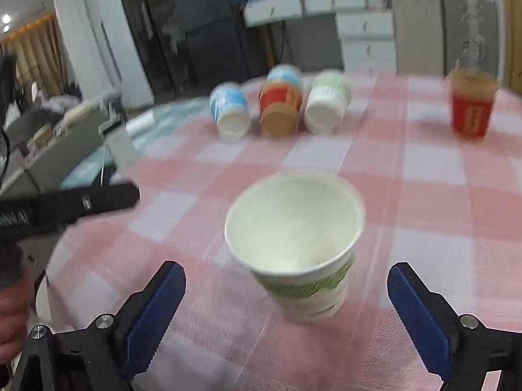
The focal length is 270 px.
1. Tell me the width of the white cup @ <329, 100> in the real world.
Around 2.3 inches across.
2. Estimate depth: the white cup @ <329, 100>.
Its depth is about 13.9 inches.
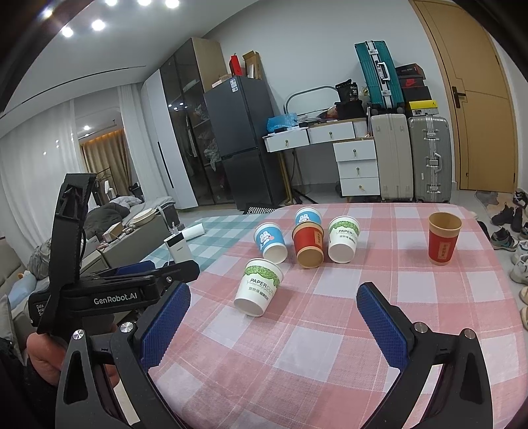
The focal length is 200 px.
3. Tell me the width of the red cup @ <309, 234> in the real world.
Around 2.4 inches across.
4. Estimate depth: the red cup @ <309, 234>.
Its depth is about 16.5 inches.
